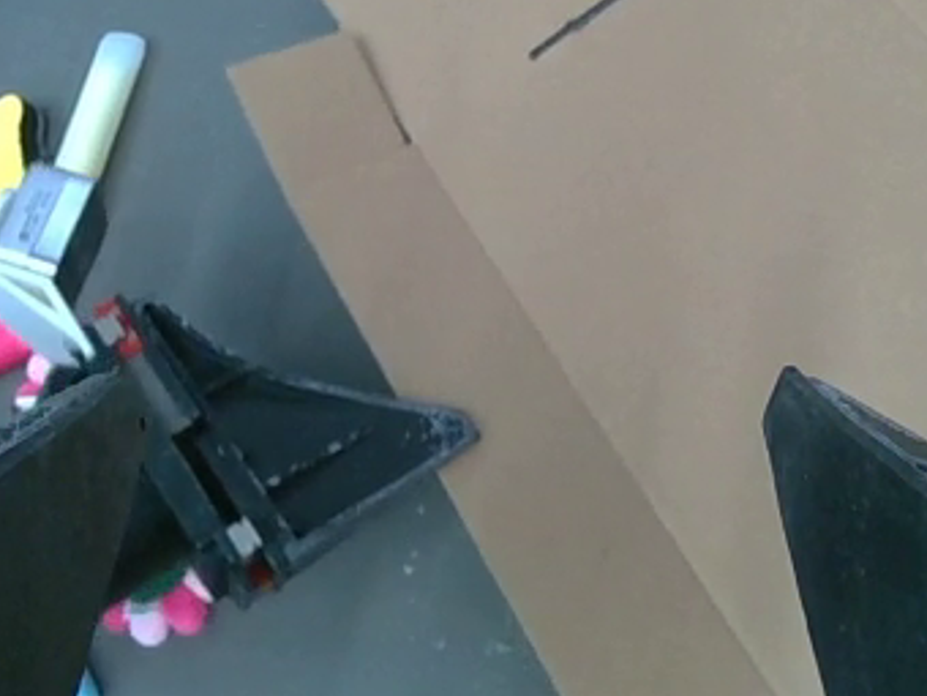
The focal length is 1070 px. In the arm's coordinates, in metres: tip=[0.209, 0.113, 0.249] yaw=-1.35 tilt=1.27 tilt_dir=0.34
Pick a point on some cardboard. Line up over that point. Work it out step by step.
Cardboard: at (663, 121)
Going straight down, the gripper lands at: (706, 560)
Error right in the image: about -0.003 m
Error up in the image: about 0.164 m
Image right, in the arm's axes = (cos(yaw), sin(yaw)) = (cos(-1.35), sin(-1.35)) = (0.219, -0.976)
Image up, in the arm's axes = (-sin(yaw), cos(yaw)) = (0.976, 0.219)
Move = error right * image right + error up * image up = -0.003 * (0.219, -0.976) + 0.164 * (0.976, 0.219) = (0.159, 0.039) m
Target = tip + move = (0.209, 0.113) + (0.159, 0.039) = (0.368, 0.152) m
Distance to move = sqrt(0.159^2 + 0.039^2) = 0.164 m
Lined up before the move (within 0.02 m)? 0.164 >= 0.02, so no
